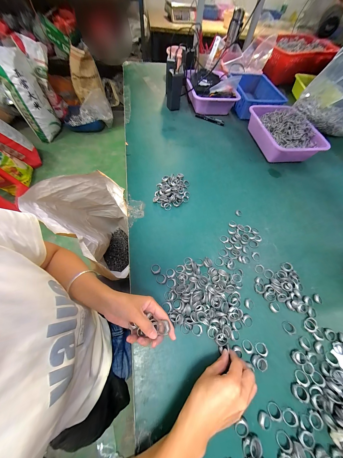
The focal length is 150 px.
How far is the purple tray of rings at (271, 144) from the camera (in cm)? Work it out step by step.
Endpoints: (251, 135), (323, 135)
Physical size ≈ 30.1 cm
Apparent size = 323 - 251 = 72 px
Distance from the camera = focal length * physical size / apparent size = 150 * 30.1 / 72 = 62.7 cm
